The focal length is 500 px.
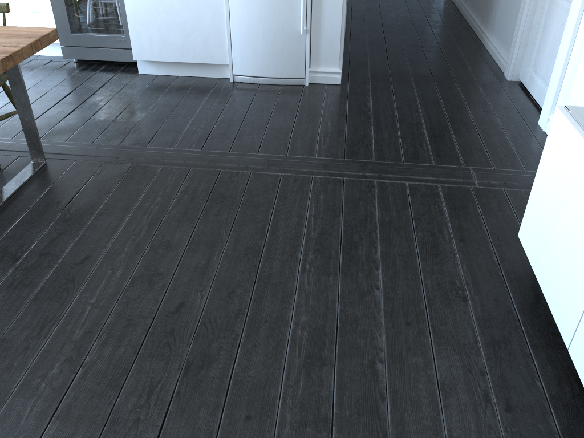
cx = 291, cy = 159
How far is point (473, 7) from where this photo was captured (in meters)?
5.47

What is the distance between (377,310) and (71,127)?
2.37 meters

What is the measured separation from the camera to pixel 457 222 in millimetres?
2449

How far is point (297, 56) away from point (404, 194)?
5.36 feet

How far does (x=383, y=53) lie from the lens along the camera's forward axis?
15.3ft

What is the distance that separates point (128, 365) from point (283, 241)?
0.85 metres

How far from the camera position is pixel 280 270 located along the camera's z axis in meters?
2.14

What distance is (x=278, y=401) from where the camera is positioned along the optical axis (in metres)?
1.62

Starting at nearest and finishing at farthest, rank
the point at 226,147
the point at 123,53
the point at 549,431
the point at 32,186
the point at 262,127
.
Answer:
the point at 549,431
the point at 32,186
the point at 226,147
the point at 262,127
the point at 123,53

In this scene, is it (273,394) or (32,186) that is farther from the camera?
(32,186)

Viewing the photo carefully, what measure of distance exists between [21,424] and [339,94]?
287cm

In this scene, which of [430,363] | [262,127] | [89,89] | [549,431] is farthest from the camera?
[89,89]

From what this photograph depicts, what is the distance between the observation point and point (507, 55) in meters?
4.23

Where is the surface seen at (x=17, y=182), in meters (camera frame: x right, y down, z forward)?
(-1.47, 0.13, 2.70)

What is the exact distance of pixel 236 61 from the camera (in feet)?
12.9

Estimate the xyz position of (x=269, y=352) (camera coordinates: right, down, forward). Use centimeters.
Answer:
(-8, 69, 178)

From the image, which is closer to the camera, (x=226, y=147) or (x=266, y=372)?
(x=266, y=372)

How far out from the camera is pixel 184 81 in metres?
4.02

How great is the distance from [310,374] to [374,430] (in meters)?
0.27

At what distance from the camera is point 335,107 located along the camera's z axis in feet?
11.8

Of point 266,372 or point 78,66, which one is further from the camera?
point 78,66

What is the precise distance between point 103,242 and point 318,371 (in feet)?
3.83

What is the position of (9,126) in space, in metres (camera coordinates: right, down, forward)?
(-1.86, -0.21, 3.30)
